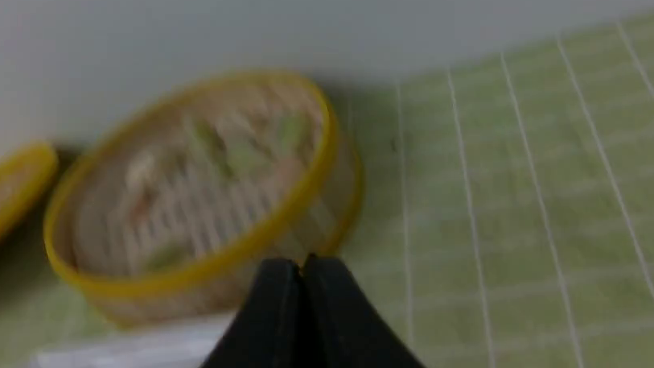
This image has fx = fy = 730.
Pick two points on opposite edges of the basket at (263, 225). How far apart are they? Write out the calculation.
Actual size ≈ 23.6 cm
Opposite edges: (62, 279), (338, 125)
Apparent size = √((338 - 62)² + (279 - 125)²) = 316 px
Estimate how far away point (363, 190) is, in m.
0.58
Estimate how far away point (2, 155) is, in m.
0.82
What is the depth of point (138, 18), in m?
0.67
